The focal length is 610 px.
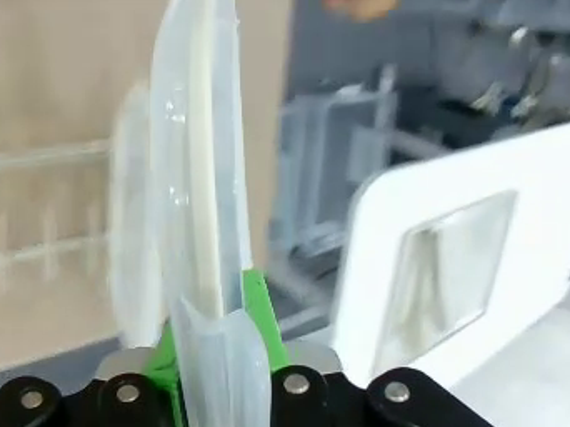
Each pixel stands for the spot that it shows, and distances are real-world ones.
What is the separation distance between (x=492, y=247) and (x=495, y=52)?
5.190 feet

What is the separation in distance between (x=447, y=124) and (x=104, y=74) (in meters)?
1.991

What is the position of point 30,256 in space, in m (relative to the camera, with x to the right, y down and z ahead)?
(-0.231, 0.041, 0.519)

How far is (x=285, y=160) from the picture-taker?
6.209 ft

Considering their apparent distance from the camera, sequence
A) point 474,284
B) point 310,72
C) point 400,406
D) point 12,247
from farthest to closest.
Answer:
1. point 310,72
2. point 474,284
3. point 12,247
4. point 400,406

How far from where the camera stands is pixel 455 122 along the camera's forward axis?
2310mm

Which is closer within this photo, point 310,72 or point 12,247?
point 12,247

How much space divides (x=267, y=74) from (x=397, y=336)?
629mm

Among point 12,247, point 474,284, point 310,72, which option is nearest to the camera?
point 12,247

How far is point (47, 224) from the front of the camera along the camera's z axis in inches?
20.42

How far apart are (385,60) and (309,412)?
2094 mm

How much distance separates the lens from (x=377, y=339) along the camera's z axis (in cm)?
103.6

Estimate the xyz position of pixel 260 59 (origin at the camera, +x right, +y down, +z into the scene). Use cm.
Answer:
(-2.4, -15.7, 60.5)

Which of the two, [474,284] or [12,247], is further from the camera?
[474,284]

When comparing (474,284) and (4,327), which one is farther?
(474,284)

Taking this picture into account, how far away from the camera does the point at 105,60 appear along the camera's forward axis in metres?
0.499

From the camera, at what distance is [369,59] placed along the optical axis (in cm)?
202.9

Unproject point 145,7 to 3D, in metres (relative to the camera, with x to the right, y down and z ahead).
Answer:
(-0.122, -0.182, 0.504)

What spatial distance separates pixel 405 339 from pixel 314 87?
1.035 metres

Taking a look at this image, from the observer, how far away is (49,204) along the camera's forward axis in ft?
1.684

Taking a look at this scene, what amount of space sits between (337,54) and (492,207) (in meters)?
0.965

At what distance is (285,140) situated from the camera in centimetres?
186.1

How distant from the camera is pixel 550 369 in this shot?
86.34 inches
